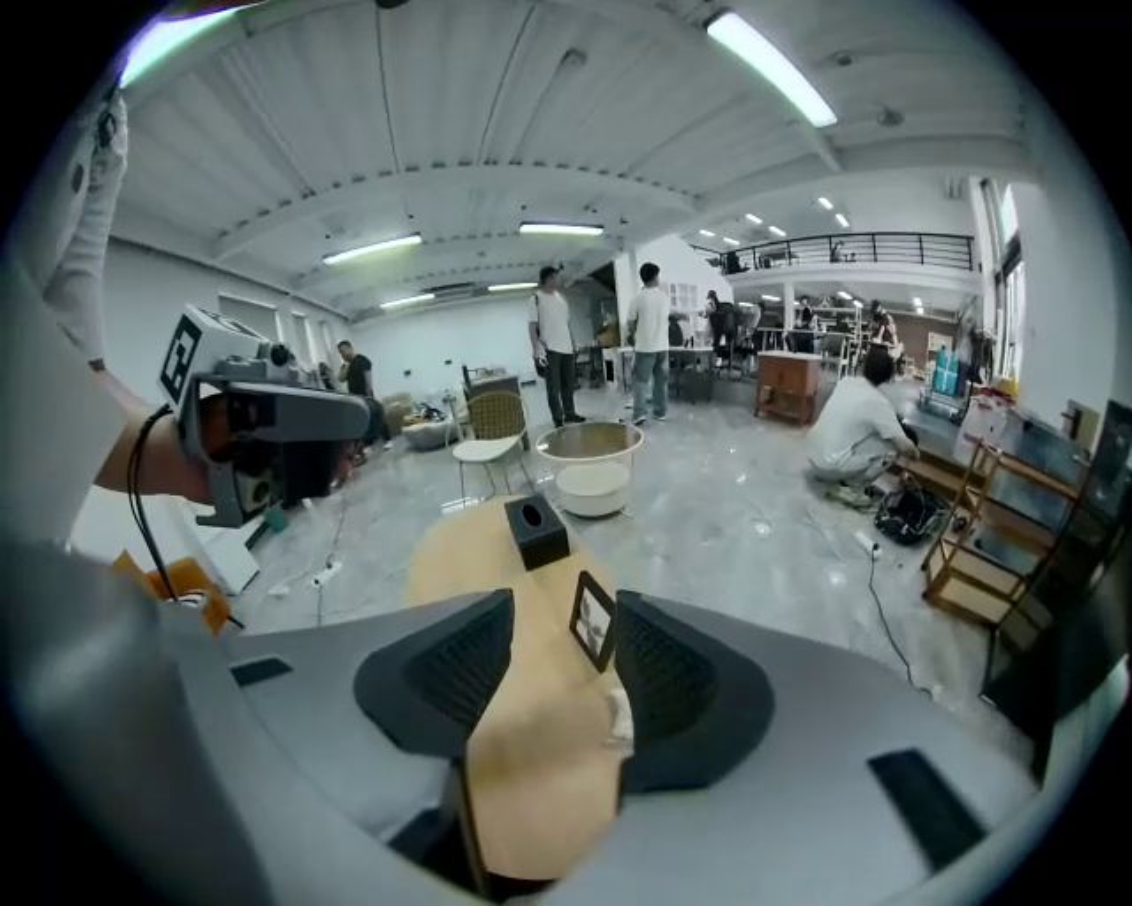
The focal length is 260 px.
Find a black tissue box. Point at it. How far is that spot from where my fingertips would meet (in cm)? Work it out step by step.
Where the fingertips would meet: at (553, 580), depth ≈ 10.7 cm
Black tissue box: at (552, 545), depth ≈ 64.2 cm
Ahead = object depth - fingertip depth = 64.2 - 10.7 = 53.5 cm
Right of the fingertips ≈ -3.6 cm
Down from the fingertips ≈ 17.1 cm
Total distance = √(ahead² + right² + down²) = √(53.5² + (-3.6)² + 17.1²) = 56.3 cm
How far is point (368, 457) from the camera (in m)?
3.107
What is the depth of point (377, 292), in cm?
382.9
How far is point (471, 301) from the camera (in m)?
5.070
